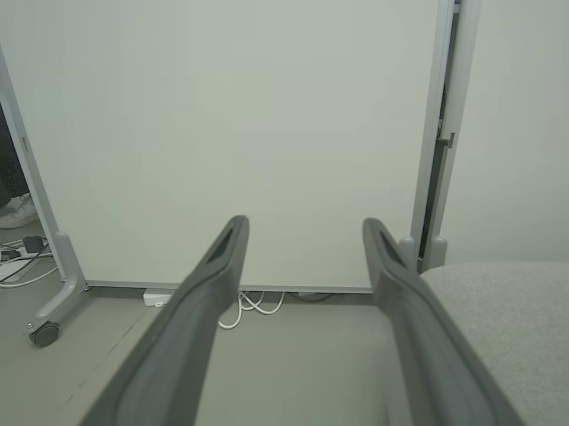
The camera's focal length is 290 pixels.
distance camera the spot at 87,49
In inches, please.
25.2
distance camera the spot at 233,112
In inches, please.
25.5
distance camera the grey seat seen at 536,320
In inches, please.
11.2
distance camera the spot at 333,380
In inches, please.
24.6
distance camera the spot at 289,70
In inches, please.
23.5
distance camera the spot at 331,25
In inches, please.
21.7
